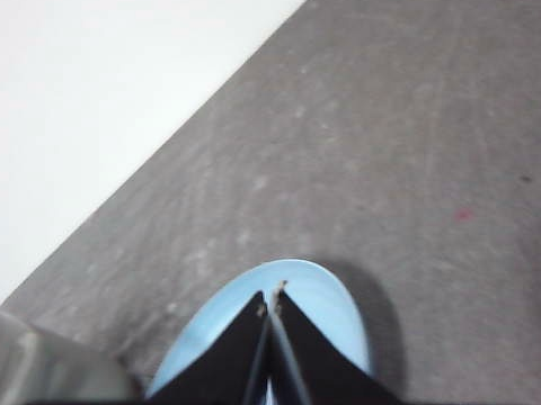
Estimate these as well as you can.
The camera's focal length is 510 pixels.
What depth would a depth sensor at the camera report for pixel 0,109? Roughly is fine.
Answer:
81 cm.
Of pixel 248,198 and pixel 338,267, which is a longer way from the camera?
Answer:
Pixel 248,198.
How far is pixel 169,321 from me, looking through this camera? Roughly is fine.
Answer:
47 cm.
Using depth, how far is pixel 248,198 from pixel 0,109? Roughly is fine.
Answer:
53 cm.
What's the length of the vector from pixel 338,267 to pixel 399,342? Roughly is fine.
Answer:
8 cm.
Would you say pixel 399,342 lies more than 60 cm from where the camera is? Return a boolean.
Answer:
False
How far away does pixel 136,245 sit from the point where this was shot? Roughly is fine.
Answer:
66 cm.
